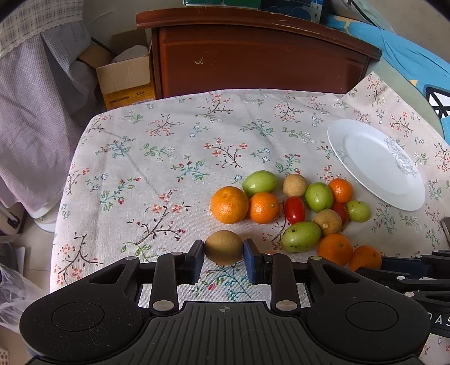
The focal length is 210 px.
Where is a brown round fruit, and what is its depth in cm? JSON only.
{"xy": [224, 247], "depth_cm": 14.2}
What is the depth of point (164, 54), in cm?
27.3
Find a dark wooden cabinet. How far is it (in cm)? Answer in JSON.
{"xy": [261, 56], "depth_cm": 30.7}
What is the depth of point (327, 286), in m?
0.07
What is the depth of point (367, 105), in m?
0.37
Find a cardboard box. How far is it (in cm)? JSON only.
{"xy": [124, 76], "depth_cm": 37.5}
